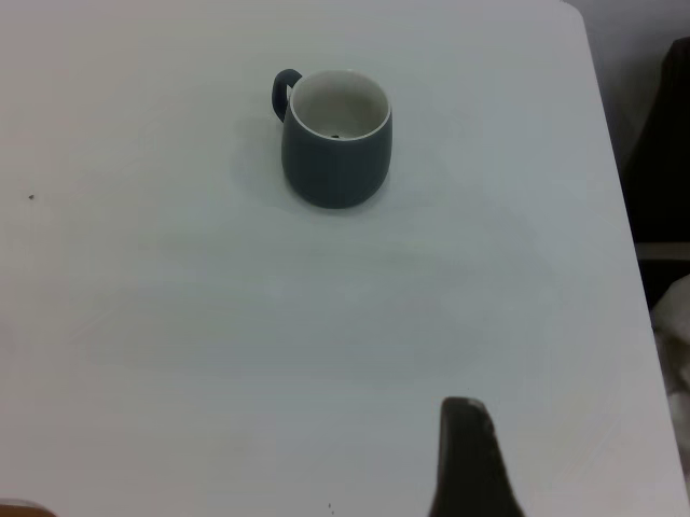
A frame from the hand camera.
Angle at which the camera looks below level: 61°
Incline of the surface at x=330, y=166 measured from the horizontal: 83°
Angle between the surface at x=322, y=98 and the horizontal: 84°
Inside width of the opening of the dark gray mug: 7.2 cm
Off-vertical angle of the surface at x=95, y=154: 90°
